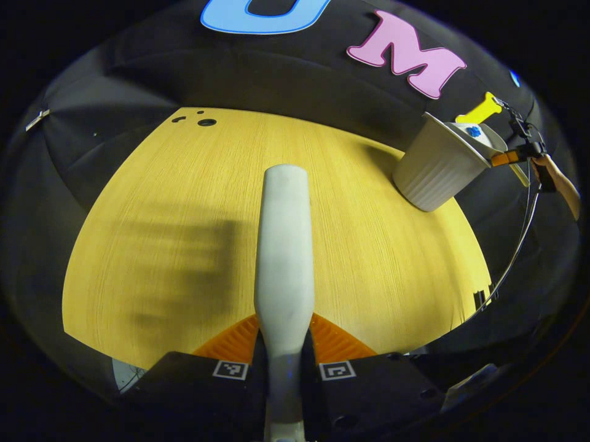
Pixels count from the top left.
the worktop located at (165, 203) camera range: 28 cm
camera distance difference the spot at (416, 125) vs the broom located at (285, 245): 40 cm
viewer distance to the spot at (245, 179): 36 cm
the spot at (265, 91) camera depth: 46 cm
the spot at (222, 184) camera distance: 34 cm
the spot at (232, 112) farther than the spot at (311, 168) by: 9 cm
